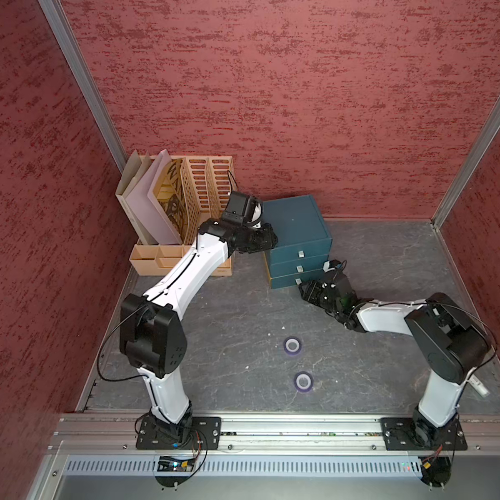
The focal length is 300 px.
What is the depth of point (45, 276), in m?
0.718
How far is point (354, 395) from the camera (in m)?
0.818
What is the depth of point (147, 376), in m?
0.536
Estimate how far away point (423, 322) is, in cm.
51.2
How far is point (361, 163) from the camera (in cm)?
106.4
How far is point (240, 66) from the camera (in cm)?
82.0
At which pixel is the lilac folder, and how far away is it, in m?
(136, 197), 0.901 m
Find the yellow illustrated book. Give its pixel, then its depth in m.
(166, 193), 0.987 m
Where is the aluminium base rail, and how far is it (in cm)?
(248, 435), 76.9 cm
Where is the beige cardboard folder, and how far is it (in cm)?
(136, 166), 97.5 cm
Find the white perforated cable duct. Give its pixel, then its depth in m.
(151, 465), 0.718 m
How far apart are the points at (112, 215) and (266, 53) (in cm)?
69.4
